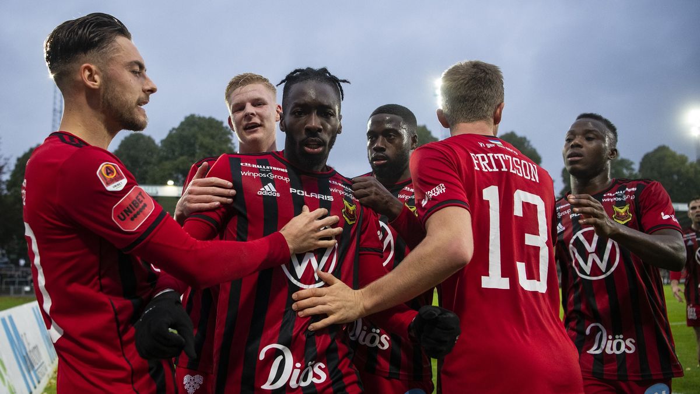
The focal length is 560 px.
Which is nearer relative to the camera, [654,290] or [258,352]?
[258,352]

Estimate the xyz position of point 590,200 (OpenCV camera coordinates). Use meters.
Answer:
(1.53, 0.02, 3.56)

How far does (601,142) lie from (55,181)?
4.41 metres

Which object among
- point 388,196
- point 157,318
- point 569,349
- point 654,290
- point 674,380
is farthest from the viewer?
point 674,380

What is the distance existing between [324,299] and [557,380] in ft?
3.94

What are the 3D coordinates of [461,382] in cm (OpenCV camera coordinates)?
(54, 89, 270)

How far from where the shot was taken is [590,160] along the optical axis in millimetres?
4957

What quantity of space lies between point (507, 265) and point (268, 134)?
3.04 metres

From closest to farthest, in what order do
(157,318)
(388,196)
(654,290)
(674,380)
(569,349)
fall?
(157,318)
(569,349)
(388,196)
(654,290)
(674,380)

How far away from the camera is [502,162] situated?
2941mm

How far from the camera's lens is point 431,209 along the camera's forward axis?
270 centimetres

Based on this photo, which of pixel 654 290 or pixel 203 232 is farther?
pixel 654 290

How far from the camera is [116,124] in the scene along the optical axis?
2707 millimetres

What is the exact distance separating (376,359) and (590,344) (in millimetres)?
1747

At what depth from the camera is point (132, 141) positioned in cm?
6059

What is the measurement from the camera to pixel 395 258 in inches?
171

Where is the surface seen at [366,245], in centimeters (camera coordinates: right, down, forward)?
(10, 29, 338)

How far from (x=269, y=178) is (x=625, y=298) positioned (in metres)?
3.07

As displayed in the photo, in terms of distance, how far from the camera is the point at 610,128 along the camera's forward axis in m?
5.20

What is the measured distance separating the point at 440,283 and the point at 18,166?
66.6m

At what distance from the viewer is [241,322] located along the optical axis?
2936 mm

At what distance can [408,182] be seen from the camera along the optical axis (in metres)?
4.93
